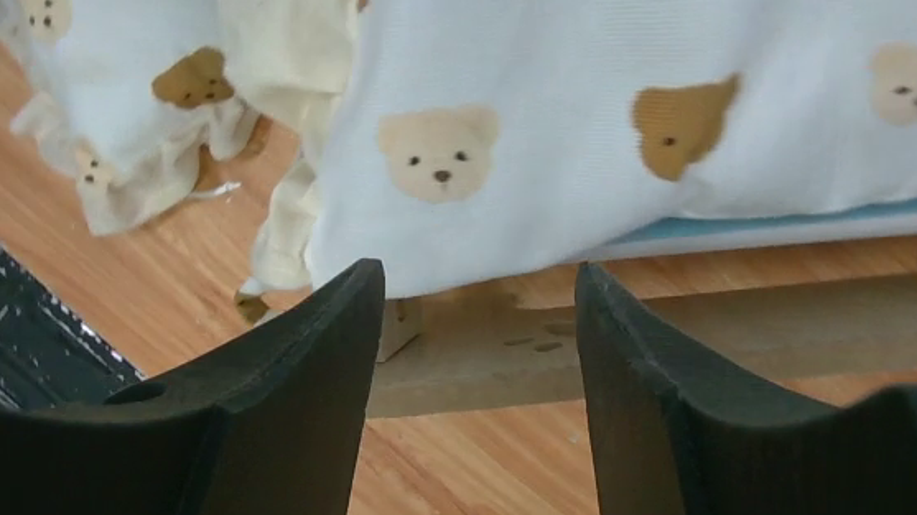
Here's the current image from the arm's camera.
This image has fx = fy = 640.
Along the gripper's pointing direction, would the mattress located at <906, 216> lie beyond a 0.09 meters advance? No.
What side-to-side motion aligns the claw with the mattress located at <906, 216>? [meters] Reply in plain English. 0.143 meters to the right or so.
